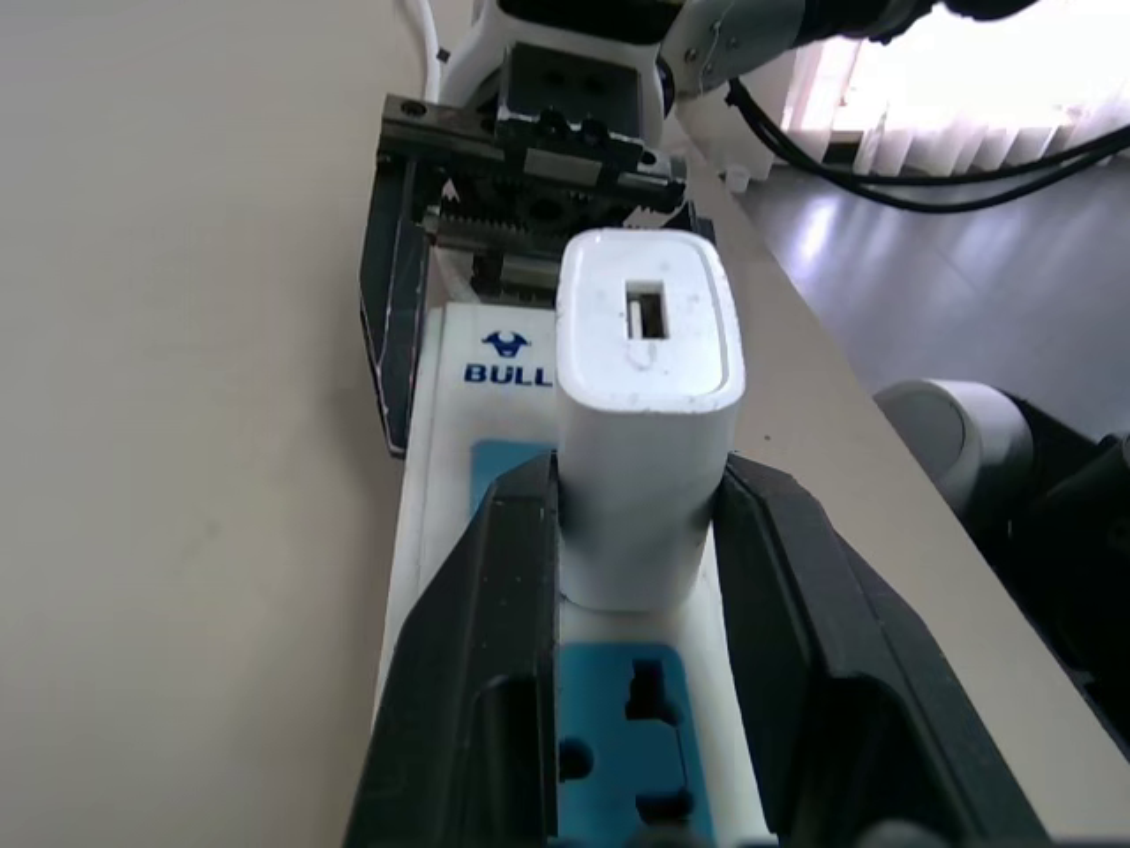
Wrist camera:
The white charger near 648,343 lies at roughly 8.8 cm from the camera.
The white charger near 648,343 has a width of 2.1 cm.
